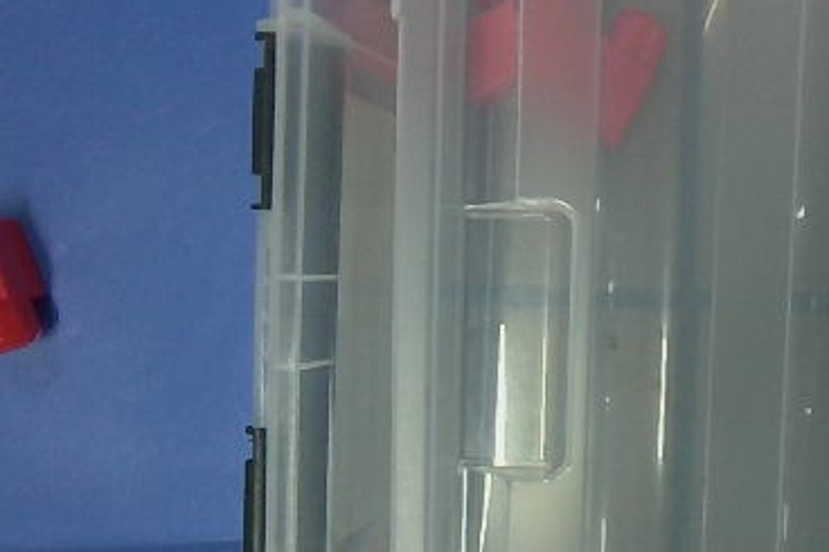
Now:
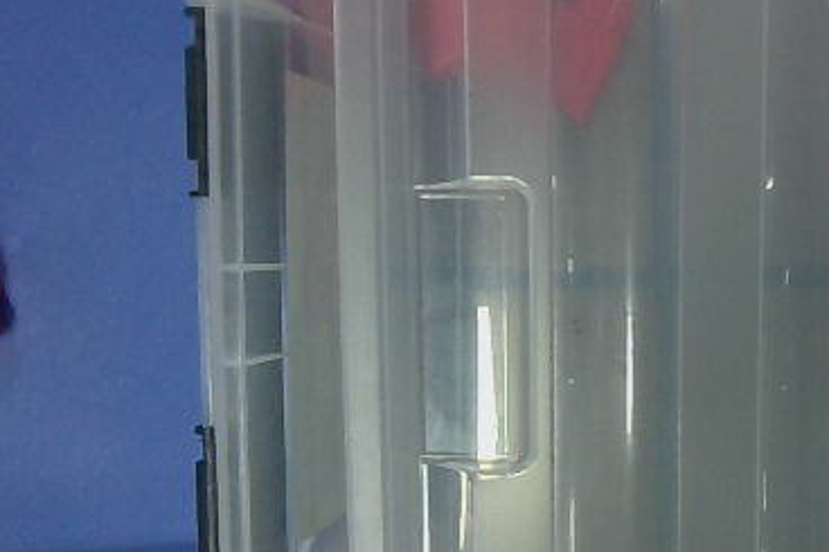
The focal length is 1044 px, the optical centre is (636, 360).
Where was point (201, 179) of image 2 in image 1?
[264, 193]
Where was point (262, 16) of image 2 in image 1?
[328, 43]
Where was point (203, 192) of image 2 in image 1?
[266, 205]
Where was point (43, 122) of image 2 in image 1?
[97, 133]
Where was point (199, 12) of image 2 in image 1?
[269, 37]
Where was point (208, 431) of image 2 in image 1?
[258, 432]
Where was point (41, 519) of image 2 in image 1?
[74, 515]
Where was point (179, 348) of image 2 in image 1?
[216, 354]
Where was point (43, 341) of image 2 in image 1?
[85, 343]
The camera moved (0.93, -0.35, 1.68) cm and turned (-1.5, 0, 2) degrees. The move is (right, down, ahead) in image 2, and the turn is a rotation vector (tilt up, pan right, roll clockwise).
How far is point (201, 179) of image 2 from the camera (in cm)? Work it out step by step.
Match in image 1: (264, 193)
Lens distortion: small
With the camera's turn undone = (264, 193) rotated by (1.5, 0, -2) degrees = (256, 178)
Shift in x = 256 - 201 = 55 px
Pixels from centre = 256 - 636 = -380 px
Depth = (focal length * move right - pixels from centre * move ahead) / shift = (1044 * 0.93 - (-380) * 1.68) / 55 = (970.92 - (-638.4)) / 55 = 1609.32 / 55 = 29.3 cm
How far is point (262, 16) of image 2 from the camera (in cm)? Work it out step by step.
Match in image 1: (328, 43)
Lens distortion: small
With the camera's turn undone = (328, 43) rotated by (1.5, 0, -2) degrees = (314, 24)
Shift in x = 314 - 262 = 52 px
Pixels from centre = 314 - 636 = -322 px
Depth = (focal length * move right - pixels from centre * move ahead) / shift = (1044 * 0.93 - (-322) * 1.68) / 52 = (970.92 - (-540.96)) / 52 = 1511.88 / 52 = 29.1 cm
